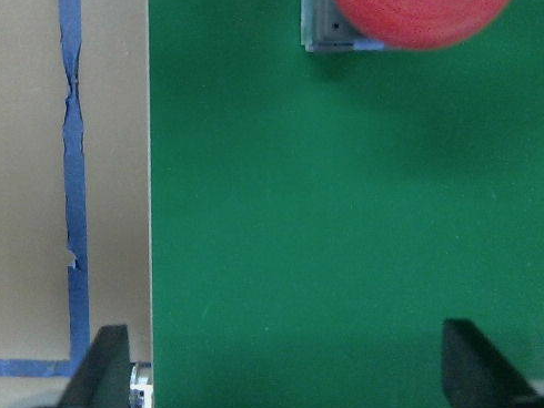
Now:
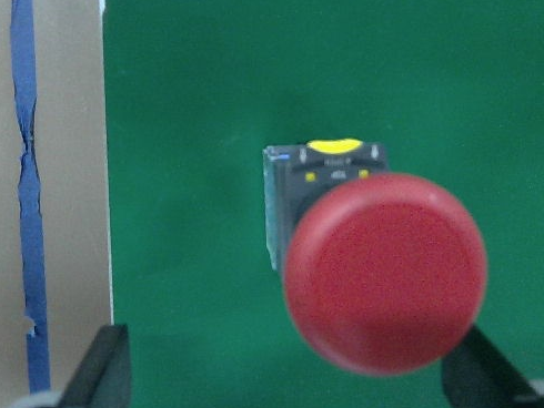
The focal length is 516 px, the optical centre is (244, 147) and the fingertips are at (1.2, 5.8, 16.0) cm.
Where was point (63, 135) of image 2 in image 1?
[106, 79]
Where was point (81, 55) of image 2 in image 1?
[124, 2]
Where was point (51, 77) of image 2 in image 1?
[96, 22]
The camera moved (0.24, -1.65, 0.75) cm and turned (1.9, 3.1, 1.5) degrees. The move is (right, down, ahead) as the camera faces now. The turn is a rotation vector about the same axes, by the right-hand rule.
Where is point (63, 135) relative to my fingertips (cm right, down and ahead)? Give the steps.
In image 1: (106, 79)
Lens distortion: small
Corrected for the turn = (106, 79) rotated by (-1.9, -3.1, -1.5) degrees = (75, 99)
Shift in y = 99 - 135 = -36 px
Pixels from centre = 99 - 147 = -48 px
Depth = (focal length × move down - pixels from centre × move ahead) / shift = (516 × (-1.65) - (-48) × 0.75) / (-36) = (-851.4 - (-36)) / (-36) = -815.4 / (-36) = 22.6 cm
Right of the camera = (x - centre x) × depth / focal length = (63 - 244) × 22.6 / 516 = -7.9 cm
Down from the camera = (y - centre y) × depth / focal length = (135 - 147) × 22.6 / 516 = -0.5 cm
From the fingertips = (right, down, depth) - fingertips = (-7.9, -0.5, 22.6) - (1.2, 5.8, 16.0) = (-9.1, -6.3, 6.6) cm
Between the fingers? no
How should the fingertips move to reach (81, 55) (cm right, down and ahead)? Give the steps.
In image 1: (124, 2)
Lens distortion: small
Corrected for the turn = (124, 2) rotated by (-1.9, -3.1, -1.5) degrees = (92, 22)
Shift in y = 22 - 55 = -33 px
Pixels from centre = 22 - 147 = -125 px
Depth = (focal length × move down - pixels from centre × move ahead) / shift = (516 × (-1.65) - (-125) × 0.75) / (-33) = (-851.4 - (-93.75)) / (-33) = -757.65 / (-33) = 23.0 cm
Right of the camera = (x - centre x) × depth / focal length = (81 - 244) × 23.0 / 516 = -7.3 cm
Down from the camera = (y - centre y) × depth / focal length = (55 - 147) × 23.0 / 516 = -4.1 cm
From the fingertips = (right, down, depth) - fingertips = (-7.3, -4.1, 23.0) - (1.2, 5.8, 16.0) = (-8.5, -9.9, 7.0) cm
Between the fingers? no
